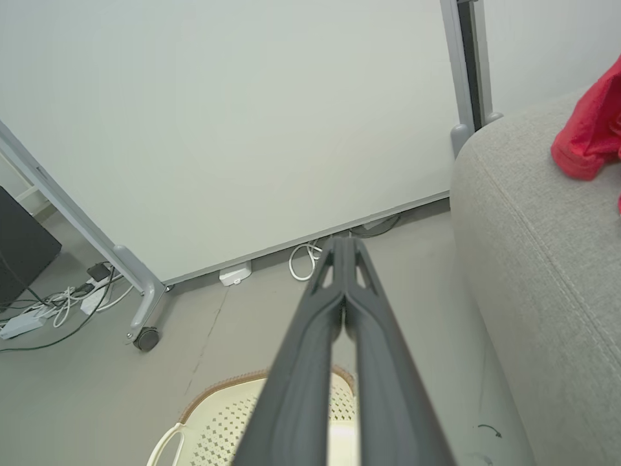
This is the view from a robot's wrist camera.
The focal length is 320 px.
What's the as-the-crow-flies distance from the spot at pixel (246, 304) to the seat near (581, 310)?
78.9 cm
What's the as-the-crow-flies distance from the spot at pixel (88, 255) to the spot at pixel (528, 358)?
201.5 cm
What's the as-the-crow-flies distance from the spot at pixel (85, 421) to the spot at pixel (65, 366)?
30.5 cm
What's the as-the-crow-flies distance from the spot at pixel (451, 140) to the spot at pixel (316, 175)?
32.6 cm
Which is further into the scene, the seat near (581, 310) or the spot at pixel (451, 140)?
The spot at pixel (451, 140)
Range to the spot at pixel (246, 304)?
88.1 cm
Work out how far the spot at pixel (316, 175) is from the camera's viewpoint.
76.4 cm
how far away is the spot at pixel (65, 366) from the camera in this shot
102.0 cm
